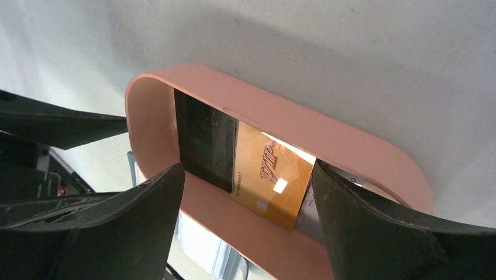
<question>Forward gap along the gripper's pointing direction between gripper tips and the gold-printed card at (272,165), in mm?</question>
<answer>roughly 7 mm</answer>
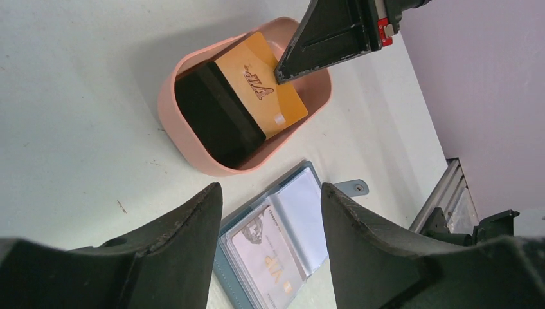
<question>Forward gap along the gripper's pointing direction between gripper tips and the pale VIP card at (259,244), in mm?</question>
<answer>roughly 15 mm</answer>
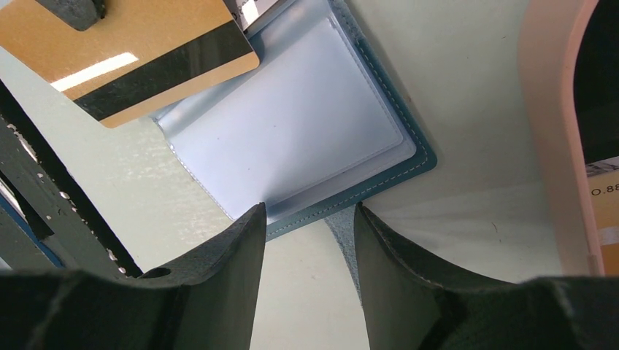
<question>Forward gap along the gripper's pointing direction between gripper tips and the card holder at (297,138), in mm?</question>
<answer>roughly 13 mm</answer>
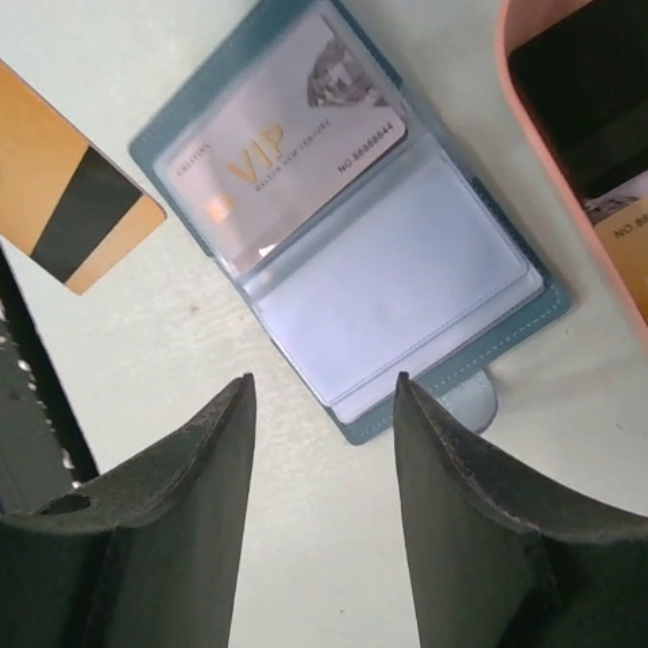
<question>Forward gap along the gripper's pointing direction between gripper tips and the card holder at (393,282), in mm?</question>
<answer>roughly 69 mm</answer>
